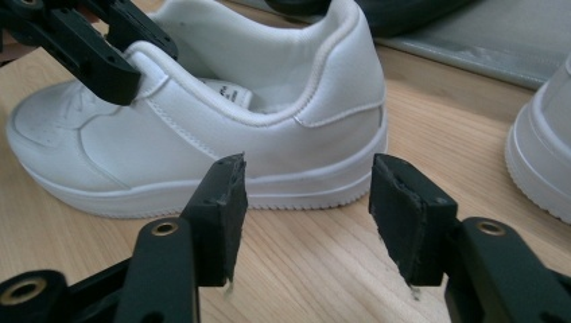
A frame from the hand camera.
Of the spot at pixel (414, 69) and the spot at pixel (515, 94), the more distant from the viewpoint is the spot at pixel (414, 69).
Along the camera's viewing axis, the spot at pixel (256, 150) is 0.152 m out.
From the lens, the spot at pixel (387, 213) is about 0.089 m away.
The photo places the spot at pixel (480, 34) at a depth of 0.241 m.
The range from the camera to the spot at pixel (49, 28) is 0.128 m.
The z-distance from the camera to the spot at pixel (517, 206) is 0.158 m.
